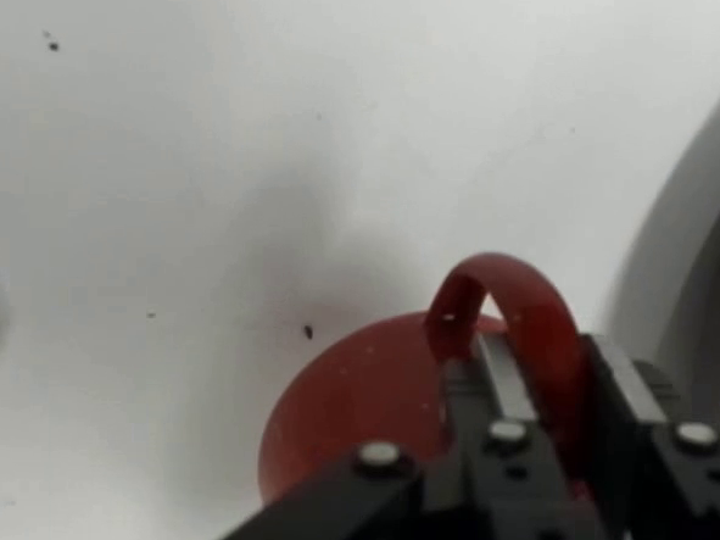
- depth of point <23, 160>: 20.4 centimetres
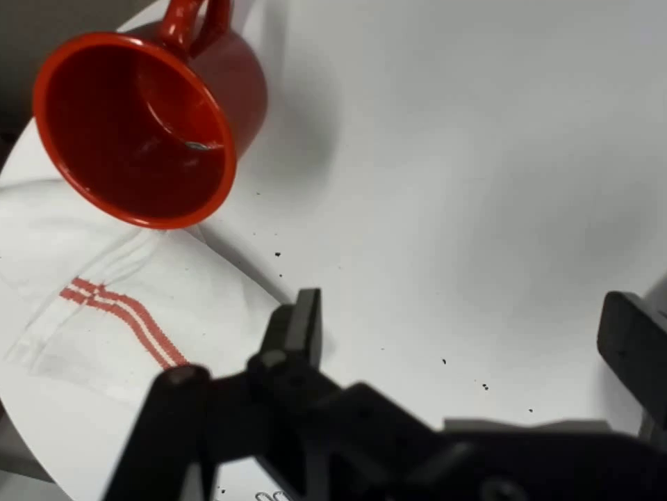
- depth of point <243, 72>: 25.6 centimetres
